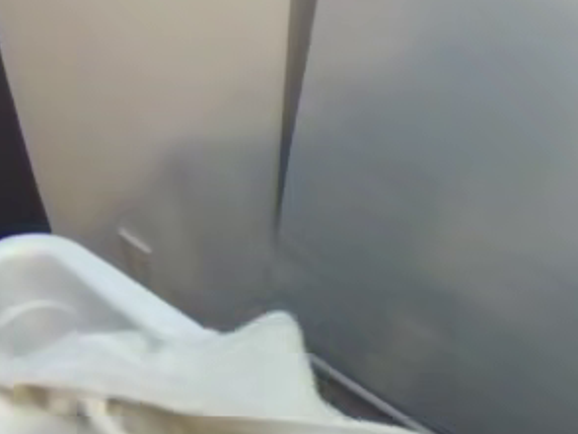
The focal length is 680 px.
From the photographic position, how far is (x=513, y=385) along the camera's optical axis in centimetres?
61.3

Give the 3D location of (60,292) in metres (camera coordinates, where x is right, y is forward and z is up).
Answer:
(-0.140, 0.399, -0.043)

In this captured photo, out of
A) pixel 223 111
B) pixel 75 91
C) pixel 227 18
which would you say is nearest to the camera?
pixel 227 18

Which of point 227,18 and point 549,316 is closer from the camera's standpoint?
point 549,316

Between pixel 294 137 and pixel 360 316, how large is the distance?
0.693ft

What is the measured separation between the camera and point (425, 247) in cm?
59.9

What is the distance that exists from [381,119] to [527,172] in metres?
0.13

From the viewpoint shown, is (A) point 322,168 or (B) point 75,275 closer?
(B) point 75,275

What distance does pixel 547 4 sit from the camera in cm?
40.4

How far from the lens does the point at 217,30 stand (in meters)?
0.62

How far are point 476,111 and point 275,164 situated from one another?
242mm

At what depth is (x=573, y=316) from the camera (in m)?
0.52

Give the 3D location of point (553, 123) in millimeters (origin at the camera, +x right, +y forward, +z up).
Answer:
(181, 448, 70)

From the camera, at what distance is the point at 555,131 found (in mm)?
449

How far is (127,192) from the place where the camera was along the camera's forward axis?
91.2 cm

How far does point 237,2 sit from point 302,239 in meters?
0.26

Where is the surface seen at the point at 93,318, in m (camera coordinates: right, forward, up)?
(-0.117, 0.392, -0.058)

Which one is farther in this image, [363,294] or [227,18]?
[363,294]

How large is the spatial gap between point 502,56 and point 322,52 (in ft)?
0.53

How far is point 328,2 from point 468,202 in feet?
0.64

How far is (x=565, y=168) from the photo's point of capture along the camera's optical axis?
0.46 metres

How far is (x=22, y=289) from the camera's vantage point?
40.0 centimetres

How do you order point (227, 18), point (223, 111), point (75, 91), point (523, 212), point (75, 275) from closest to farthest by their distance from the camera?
point (75, 275), point (523, 212), point (227, 18), point (223, 111), point (75, 91)
